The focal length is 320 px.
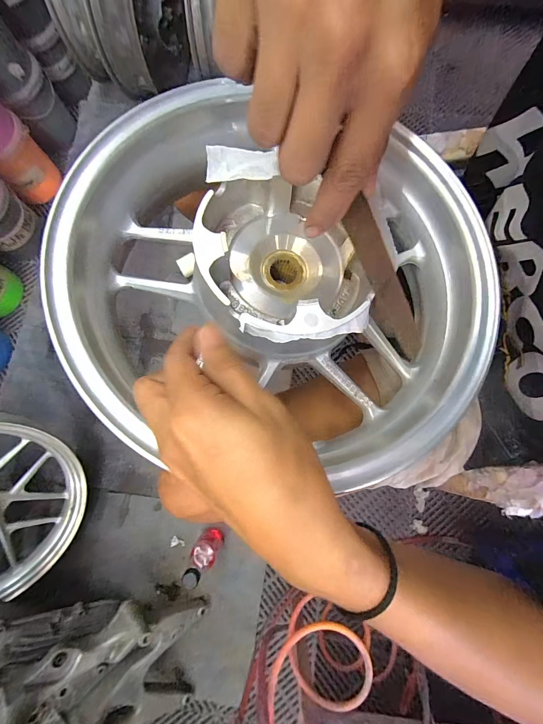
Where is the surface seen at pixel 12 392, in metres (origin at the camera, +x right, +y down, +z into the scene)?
(-0.671, 0.078, 0.835)

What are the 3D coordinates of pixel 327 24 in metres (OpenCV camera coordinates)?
(0.020, -0.118, 0.113)

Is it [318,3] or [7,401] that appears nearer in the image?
[318,3]

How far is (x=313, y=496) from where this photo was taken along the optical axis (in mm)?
149

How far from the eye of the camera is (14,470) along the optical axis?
2.492 ft

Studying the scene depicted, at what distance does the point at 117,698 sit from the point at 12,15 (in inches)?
58.40

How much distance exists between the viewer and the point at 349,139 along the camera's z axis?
0.147m

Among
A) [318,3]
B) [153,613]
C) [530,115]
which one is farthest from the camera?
[153,613]

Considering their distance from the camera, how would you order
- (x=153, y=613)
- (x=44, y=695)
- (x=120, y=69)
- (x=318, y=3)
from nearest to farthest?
1. (x=318, y=3)
2. (x=44, y=695)
3. (x=153, y=613)
4. (x=120, y=69)

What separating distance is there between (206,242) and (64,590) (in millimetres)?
850

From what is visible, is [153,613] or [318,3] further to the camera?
[153,613]

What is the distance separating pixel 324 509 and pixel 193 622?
763mm

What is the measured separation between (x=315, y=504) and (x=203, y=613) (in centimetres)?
76.4

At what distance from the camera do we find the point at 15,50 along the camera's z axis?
0.732 m

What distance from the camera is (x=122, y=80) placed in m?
0.819

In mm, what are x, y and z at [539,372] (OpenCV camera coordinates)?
(218, 8, 263)

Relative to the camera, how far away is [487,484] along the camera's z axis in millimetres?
356

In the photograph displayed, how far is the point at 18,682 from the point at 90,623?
12.7 cm

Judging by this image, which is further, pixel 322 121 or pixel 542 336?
pixel 542 336

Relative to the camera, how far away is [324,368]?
27.8cm

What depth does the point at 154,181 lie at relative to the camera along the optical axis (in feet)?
0.978

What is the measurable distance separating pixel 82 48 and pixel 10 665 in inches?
52.23

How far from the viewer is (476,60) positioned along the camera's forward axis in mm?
348
